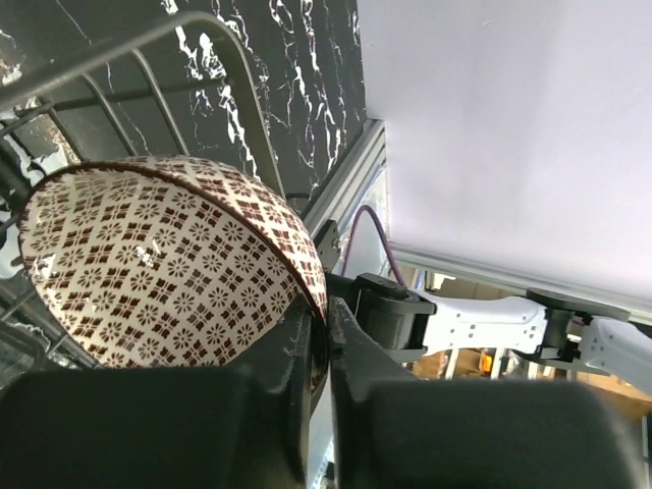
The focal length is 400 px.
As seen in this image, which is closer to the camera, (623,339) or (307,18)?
(307,18)

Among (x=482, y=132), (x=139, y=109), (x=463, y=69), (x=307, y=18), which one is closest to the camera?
(x=139, y=109)

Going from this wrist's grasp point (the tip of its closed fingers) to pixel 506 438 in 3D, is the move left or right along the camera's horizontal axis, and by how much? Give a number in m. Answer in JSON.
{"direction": "right", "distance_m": 0.016}

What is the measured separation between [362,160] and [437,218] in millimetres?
231

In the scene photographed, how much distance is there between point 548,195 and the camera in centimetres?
61.9

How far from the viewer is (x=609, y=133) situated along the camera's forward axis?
518 mm

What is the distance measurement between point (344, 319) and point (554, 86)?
53.0 centimetres

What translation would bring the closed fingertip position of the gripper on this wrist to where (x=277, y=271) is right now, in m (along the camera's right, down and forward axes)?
(-0.020, -0.009, 0.028)

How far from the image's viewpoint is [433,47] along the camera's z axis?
51.9cm

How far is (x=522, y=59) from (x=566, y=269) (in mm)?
402

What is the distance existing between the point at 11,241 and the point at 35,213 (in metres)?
0.065

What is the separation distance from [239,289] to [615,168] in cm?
58.8

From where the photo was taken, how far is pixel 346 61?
1.535 ft

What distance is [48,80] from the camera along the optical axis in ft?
0.279

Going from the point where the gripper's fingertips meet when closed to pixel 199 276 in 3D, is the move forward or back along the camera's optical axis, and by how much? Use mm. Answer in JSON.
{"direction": "forward", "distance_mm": 36}

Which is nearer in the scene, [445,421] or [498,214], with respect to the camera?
[445,421]

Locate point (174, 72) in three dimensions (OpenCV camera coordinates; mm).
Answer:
(-96, -111, 248)

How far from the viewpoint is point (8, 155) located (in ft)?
0.580

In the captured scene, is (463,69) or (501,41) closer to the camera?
(501,41)

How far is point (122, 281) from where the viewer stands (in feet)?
0.571

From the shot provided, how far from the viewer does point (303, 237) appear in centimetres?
13.2

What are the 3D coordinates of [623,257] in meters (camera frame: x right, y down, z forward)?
(0.490, 0.015, 0.649)

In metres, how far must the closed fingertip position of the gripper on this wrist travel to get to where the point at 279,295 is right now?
0.035

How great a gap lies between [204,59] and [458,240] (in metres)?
0.609

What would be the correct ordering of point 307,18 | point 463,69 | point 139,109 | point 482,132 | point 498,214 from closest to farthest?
point 139,109 < point 307,18 < point 463,69 < point 482,132 < point 498,214

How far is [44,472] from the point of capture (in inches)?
1.11

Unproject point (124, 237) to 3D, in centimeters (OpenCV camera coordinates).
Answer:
(-8.7, -0.4, 16.9)
